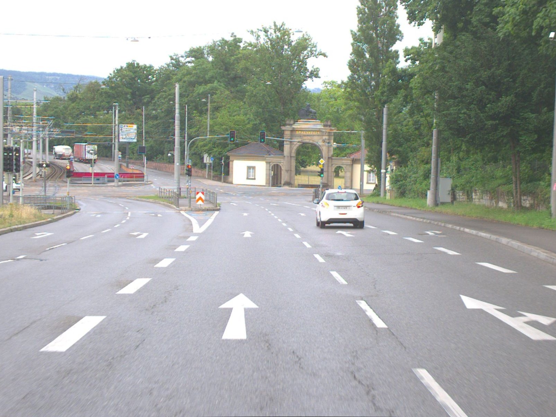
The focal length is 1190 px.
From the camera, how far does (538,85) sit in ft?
163

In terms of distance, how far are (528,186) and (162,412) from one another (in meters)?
44.4

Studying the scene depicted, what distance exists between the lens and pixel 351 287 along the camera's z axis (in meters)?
18.9

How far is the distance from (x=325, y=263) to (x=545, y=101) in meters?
26.3

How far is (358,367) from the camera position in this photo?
10.4 m

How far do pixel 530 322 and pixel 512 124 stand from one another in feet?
122

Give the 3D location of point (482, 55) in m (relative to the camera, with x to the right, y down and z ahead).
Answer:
(8.65, -6.40, 50.16)

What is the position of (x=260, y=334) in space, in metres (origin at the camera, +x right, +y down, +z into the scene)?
(-0.19, 1.35, 12.88)

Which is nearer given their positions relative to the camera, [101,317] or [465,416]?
[465,416]

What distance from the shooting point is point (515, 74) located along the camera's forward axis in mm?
50254

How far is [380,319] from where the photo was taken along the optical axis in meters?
14.4

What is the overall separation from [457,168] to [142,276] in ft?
193

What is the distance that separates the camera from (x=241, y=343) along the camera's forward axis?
12.1 m

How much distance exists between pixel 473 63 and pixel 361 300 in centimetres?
3521

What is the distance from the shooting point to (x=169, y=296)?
56.0 ft

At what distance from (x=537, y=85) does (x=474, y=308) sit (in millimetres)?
35415

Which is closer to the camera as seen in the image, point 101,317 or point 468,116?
point 101,317

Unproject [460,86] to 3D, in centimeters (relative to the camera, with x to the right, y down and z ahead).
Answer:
(797, -528, 5185)

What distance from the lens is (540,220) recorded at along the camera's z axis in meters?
42.4

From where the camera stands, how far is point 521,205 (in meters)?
56.1

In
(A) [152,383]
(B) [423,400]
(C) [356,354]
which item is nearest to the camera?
(B) [423,400]

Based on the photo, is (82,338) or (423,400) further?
(82,338)

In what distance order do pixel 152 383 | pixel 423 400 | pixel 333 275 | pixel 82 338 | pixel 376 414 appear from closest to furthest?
pixel 376 414
pixel 423 400
pixel 152 383
pixel 82 338
pixel 333 275
